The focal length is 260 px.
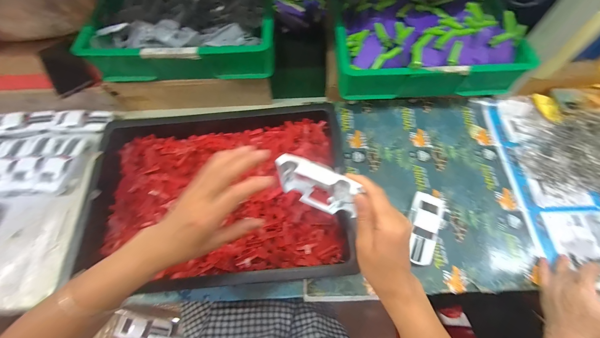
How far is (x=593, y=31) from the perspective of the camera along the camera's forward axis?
1.538 ft

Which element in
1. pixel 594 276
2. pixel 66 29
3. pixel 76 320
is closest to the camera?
pixel 76 320

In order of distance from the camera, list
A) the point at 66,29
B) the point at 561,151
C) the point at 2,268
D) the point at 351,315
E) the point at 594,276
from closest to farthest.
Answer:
the point at 594,276, the point at 2,268, the point at 561,151, the point at 66,29, the point at 351,315

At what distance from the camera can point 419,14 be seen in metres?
0.50

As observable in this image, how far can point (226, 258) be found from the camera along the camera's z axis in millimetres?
425

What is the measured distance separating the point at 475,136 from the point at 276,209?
1.550 ft

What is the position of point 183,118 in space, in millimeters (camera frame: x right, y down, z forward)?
(-239, -104, 525)

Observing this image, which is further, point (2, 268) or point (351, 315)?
point (351, 315)

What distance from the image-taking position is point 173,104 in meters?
0.63

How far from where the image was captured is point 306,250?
16.76 inches

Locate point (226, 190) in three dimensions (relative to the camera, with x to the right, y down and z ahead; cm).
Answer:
(-8.0, 2.3, 27.6)

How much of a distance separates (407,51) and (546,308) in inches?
19.46

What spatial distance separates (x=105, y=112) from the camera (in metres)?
0.62

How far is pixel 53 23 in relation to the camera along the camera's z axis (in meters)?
0.60

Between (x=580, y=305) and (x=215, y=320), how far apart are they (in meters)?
0.60

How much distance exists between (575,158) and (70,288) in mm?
877

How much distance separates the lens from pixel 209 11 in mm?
572

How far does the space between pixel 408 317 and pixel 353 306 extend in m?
0.76

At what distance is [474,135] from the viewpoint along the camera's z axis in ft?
1.88

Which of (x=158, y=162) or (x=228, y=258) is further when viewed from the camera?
(x=158, y=162)

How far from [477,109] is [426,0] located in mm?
273

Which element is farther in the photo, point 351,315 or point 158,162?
point 351,315

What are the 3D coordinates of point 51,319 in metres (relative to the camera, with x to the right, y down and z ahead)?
(-0.275, 0.167, 0.283)
